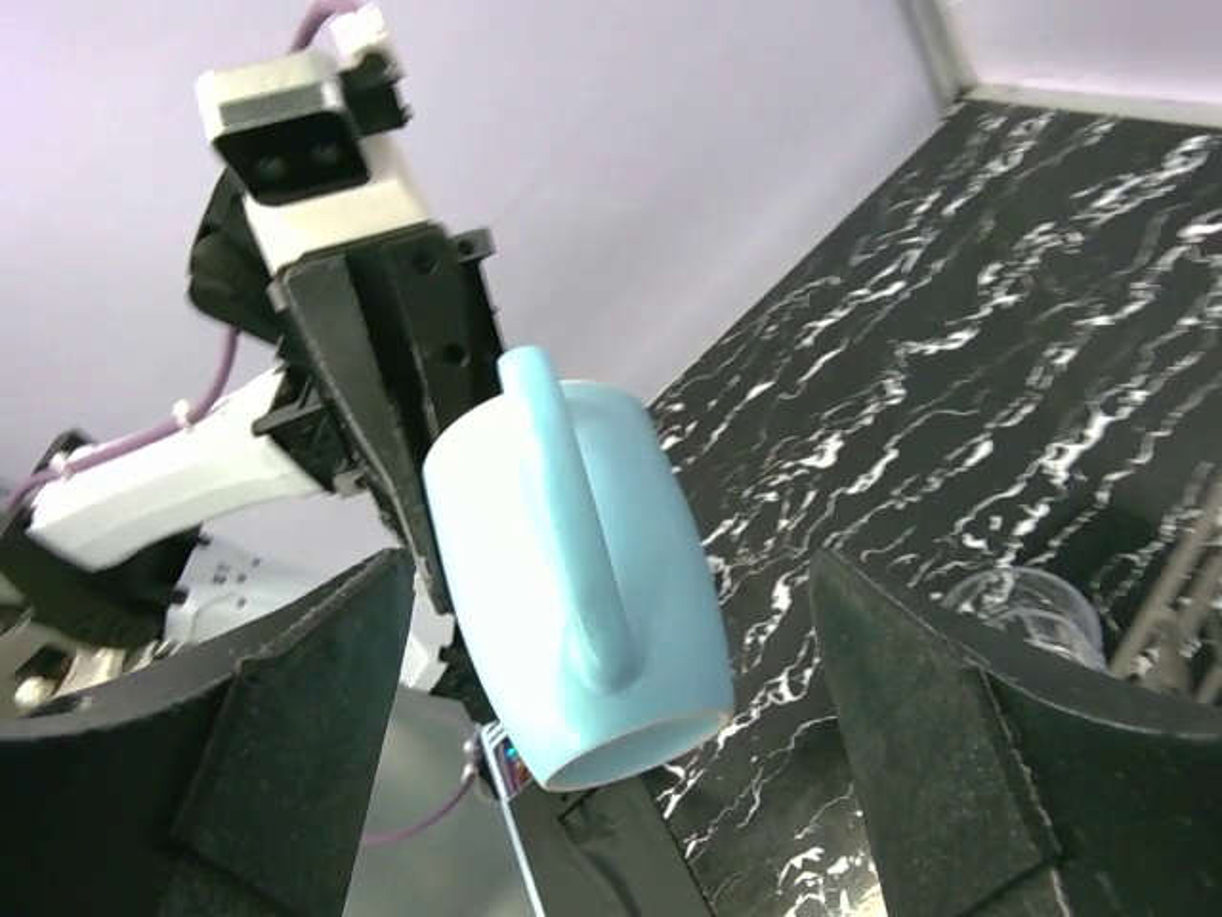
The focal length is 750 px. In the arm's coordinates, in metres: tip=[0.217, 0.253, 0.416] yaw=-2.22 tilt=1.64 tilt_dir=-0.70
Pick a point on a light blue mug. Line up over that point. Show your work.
Light blue mug: pixel (583, 593)
Going straight down, the gripper lands: below the picture
Error right in the picture ≈ -0.020 m
Error up in the picture ≈ 0.012 m
Picture right, in the arm's axes = (cos(yaw), sin(yaw)) = (cos(-2.22), sin(-2.22)) = (-0.605, -0.797)
Picture up, in the arm's axes = (-sin(yaw), cos(yaw)) = (0.797, -0.605)
Move = error right × picture right + error up × picture up = -0.020 × (-0.605, -0.797) + 0.012 × (0.797, -0.605) = (0.022, 0.009) m
New position = tip + move = (0.217, 0.253) + (0.022, 0.009) = (0.239, 0.262) m
Length of the move = √(0.022² + 0.009²) = 0.024 m
Lined up before moving (within 0.02 m)? 0.024 ≥ 0.02, so no
